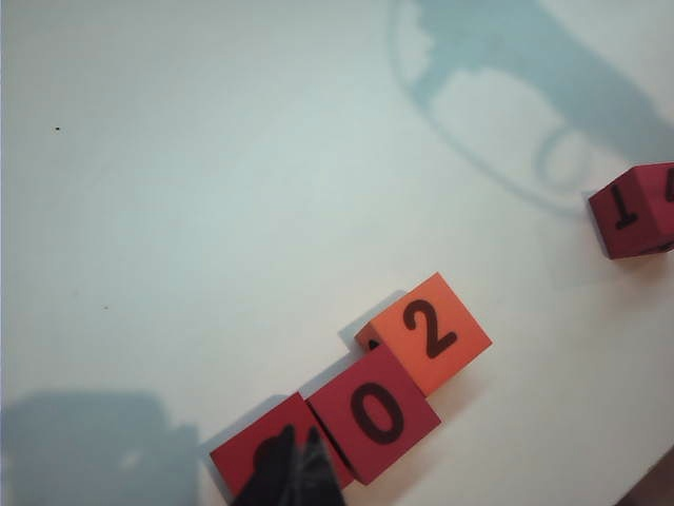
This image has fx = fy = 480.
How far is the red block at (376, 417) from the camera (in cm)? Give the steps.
Actual size: about 4.9 cm
Edge pixels: (342, 372), (403, 453)
Size in pixels = sqrt((403 - 342)^2 + (453 - 372)^2) = 101 px
Distance from the camera = focal length * actual size / size in pixels = 480 * 4.9 / 101 = 23.3 cm
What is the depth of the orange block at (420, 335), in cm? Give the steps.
Actual size: about 4.9 cm
Edge pixels: (395, 303), (452, 376)
Size in pixels = sqrt((452 - 395)^2 + (376 - 303)^2) = 93 px
Distance from the camera = focal length * actual size / size in pixels = 480 * 4.9 / 93 = 25.3 cm
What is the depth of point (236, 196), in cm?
32.7
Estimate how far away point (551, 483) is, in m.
0.293
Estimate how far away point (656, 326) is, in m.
0.339
